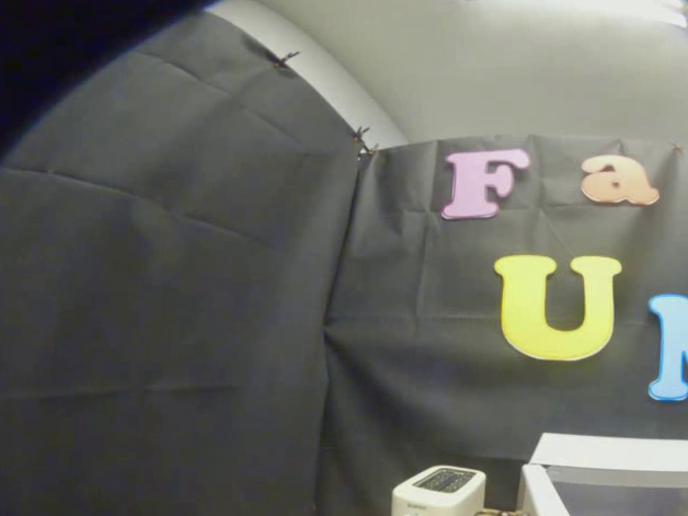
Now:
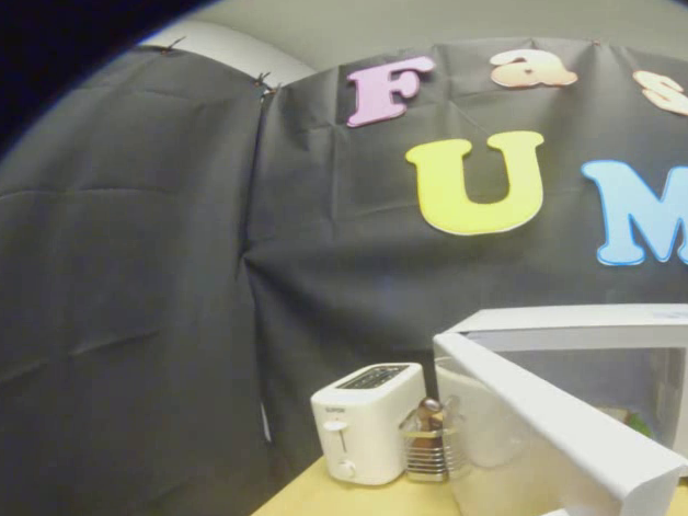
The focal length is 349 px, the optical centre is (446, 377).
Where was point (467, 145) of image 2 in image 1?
[552, 264]
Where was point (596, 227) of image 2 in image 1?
[652, 362]
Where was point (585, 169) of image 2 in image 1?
[652, 302]
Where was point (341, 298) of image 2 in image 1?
[414, 393]
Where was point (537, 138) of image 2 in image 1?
[616, 266]
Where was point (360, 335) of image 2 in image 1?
[422, 431]
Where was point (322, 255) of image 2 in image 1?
[403, 349]
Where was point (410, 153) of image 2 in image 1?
[498, 264]
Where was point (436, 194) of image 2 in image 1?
[518, 313]
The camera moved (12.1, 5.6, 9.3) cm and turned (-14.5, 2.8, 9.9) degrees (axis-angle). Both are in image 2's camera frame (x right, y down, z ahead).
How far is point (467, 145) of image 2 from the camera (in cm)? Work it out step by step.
Match in image 1: (552, 264)
Lens distortion: too large to triangulate
Depth by eye: about 72.0 cm
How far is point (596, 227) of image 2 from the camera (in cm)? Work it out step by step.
Match in image 1: (652, 362)
Lens distortion: too large to triangulate
Depth by eye: about 70.9 cm
